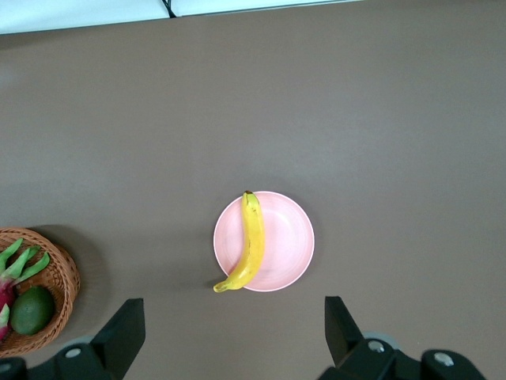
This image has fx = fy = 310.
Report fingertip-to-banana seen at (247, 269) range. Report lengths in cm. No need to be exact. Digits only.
42

